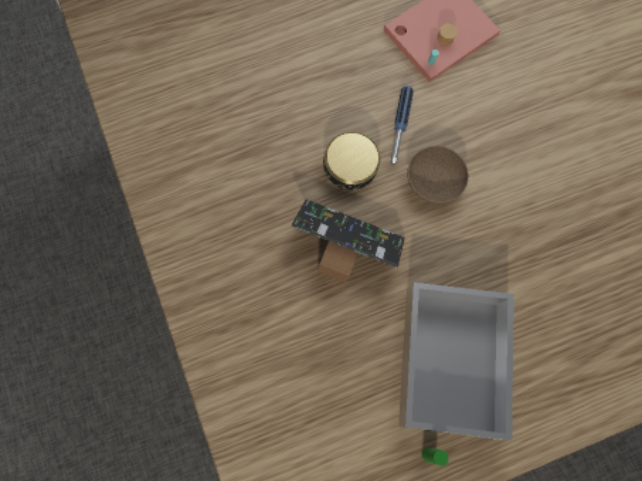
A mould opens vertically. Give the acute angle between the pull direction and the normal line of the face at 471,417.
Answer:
0°
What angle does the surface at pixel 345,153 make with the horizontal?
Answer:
0°
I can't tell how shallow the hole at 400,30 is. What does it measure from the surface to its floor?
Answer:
0.4 in
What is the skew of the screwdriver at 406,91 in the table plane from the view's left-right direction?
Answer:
78°
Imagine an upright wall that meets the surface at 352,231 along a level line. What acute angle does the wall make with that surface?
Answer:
45°
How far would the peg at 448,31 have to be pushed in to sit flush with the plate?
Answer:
0.9 in
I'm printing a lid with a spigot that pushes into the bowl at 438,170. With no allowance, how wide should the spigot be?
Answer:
3.5 in
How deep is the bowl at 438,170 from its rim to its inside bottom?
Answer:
1.0 in
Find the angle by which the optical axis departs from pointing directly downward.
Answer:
14°
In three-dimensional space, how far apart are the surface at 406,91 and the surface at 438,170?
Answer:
5.4 in
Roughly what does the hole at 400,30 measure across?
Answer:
0.8 in
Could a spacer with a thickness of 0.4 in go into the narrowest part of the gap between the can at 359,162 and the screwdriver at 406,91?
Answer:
yes
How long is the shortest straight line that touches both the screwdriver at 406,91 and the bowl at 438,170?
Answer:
0.8 in
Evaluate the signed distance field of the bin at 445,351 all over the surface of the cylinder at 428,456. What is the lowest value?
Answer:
0.9 in
